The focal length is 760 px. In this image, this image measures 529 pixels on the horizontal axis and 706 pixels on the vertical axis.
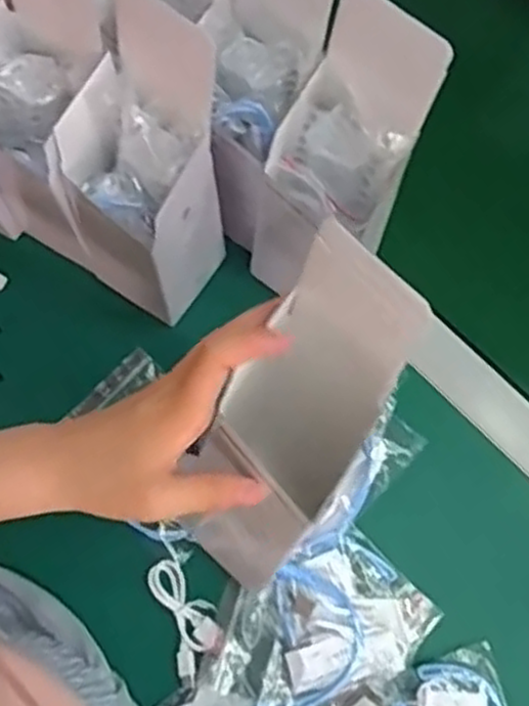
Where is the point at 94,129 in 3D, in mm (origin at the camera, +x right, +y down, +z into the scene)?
(-95, -127, 419)

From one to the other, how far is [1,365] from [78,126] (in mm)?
220

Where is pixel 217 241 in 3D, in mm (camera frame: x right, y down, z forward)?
(-33, -83, 544)

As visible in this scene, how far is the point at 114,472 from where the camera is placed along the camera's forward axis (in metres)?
0.37

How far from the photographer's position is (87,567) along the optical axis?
52.2cm

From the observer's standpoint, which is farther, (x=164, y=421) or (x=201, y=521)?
(x=201, y=521)

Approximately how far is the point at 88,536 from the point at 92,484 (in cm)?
16.8

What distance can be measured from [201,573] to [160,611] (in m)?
0.03

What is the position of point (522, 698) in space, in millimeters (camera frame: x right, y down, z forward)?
(173, 224, 541)

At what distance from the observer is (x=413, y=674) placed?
0.51 m

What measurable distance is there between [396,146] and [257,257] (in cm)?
18.6

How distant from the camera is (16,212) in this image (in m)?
0.57

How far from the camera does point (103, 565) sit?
523 mm

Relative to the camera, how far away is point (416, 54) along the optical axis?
369 millimetres

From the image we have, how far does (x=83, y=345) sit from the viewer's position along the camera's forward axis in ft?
1.86

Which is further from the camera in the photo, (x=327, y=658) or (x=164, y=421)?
(x=327, y=658)

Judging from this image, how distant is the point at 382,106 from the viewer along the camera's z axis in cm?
40.4

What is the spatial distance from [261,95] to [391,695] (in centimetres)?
37.7

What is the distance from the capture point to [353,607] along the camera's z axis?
0.52 m

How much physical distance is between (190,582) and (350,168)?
287mm
